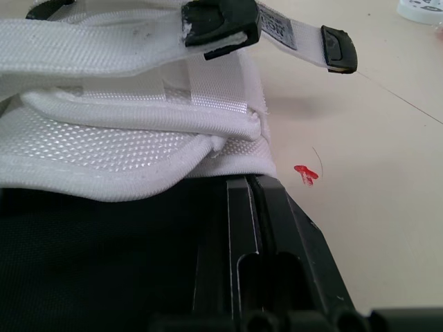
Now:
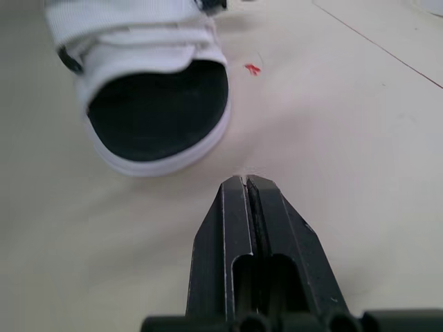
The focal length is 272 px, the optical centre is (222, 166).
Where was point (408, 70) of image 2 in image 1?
out of view
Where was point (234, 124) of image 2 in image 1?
hidden
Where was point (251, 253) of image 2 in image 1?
on the gripper
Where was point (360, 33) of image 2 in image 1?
out of view
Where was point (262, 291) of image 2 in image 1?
on the gripper
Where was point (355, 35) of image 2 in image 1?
out of view
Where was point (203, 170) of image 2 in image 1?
out of view
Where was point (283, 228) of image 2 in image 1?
on the gripper
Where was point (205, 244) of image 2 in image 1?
on the gripper
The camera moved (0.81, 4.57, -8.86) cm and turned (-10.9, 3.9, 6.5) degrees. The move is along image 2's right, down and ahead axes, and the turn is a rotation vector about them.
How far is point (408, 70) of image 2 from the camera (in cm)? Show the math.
Same point in image 1: out of view, so can't triangulate
Depth ≈ 23.2 cm
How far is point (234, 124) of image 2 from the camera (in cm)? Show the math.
Same point in image 1: hidden, so can't triangulate
Depth ≈ 18.3 cm
